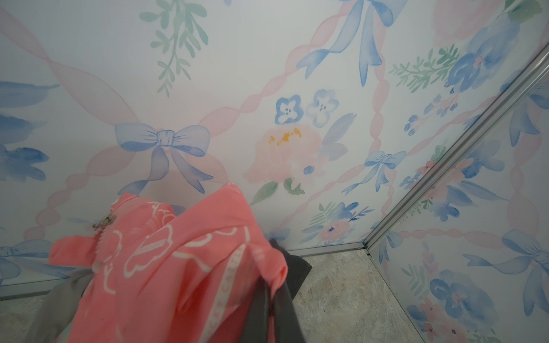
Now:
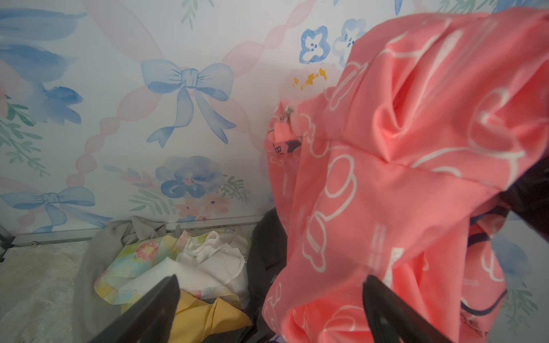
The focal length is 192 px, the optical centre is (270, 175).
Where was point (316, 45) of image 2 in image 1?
[291, 109]
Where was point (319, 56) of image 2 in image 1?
[294, 118]
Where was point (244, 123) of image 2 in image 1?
[221, 175]
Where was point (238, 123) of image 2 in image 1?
[215, 175]
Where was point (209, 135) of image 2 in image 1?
[185, 186]
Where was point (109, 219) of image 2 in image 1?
[72, 269]
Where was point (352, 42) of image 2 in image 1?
[324, 107]
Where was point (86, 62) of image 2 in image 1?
[55, 126]
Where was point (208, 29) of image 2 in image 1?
[184, 97]
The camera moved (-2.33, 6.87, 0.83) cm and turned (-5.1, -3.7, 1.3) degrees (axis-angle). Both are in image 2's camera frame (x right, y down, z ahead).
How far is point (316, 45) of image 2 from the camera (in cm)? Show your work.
Match in image 1: (291, 109)
Lens distortion: small, but non-square pixels can throw off triangulation
Estimated depth ~ 34.8 cm
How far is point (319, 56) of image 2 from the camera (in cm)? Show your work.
Match in image 1: (294, 118)
Lens distortion: small, but non-square pixels can throw off triangulation
Estimated depth ~ 36.2 cm
